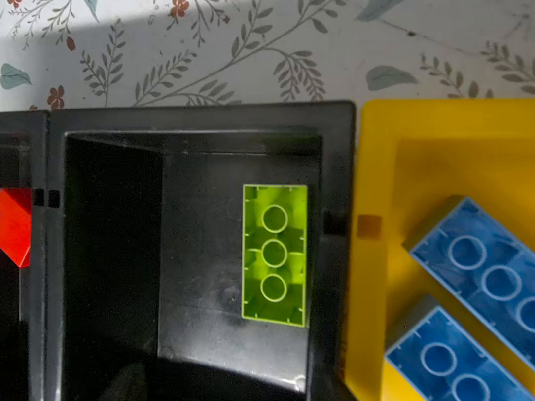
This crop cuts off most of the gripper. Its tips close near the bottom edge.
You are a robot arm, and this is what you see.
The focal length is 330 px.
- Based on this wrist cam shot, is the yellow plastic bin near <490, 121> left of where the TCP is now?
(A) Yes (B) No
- B
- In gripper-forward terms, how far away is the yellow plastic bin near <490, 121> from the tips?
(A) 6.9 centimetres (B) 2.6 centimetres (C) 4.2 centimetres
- B
